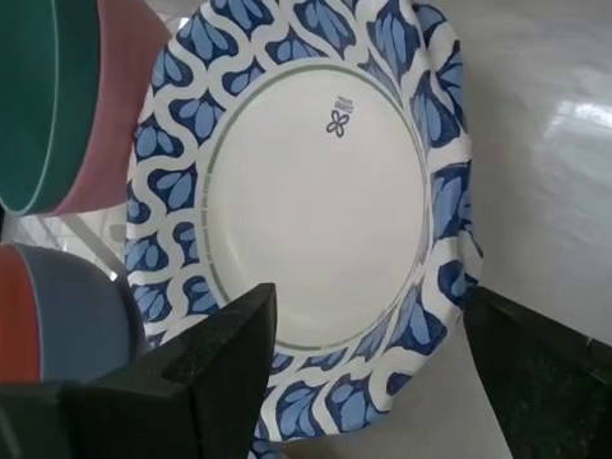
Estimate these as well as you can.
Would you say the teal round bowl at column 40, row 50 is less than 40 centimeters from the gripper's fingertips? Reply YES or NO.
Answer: YES.
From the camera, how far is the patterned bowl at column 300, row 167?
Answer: 18.3 centimeters.
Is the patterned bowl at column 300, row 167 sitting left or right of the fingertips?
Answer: Left.
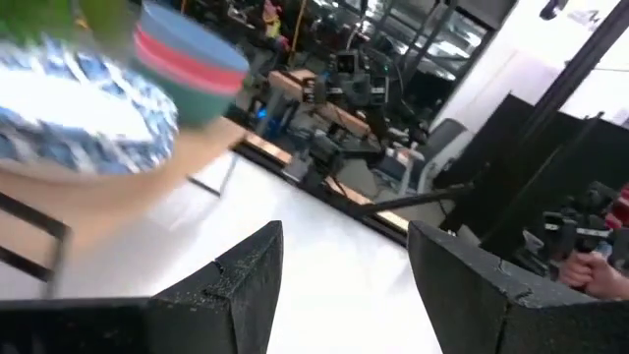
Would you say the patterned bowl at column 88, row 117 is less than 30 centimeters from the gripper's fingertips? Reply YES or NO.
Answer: YES.
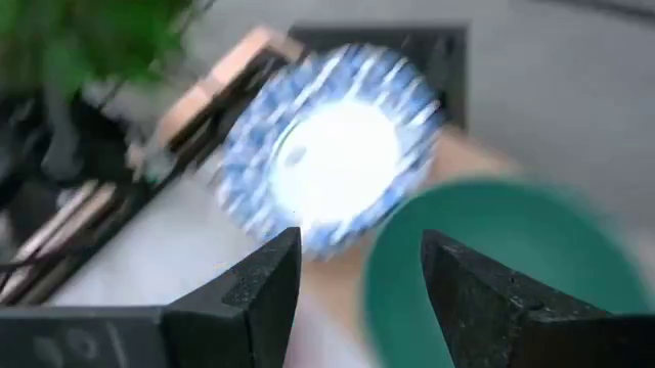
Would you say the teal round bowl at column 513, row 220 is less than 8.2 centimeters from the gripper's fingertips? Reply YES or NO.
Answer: NO.
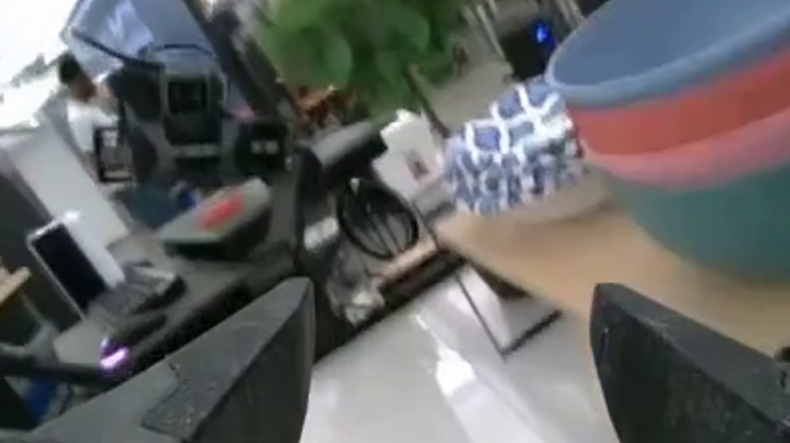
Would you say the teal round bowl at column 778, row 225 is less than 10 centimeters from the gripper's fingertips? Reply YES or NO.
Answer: NO.
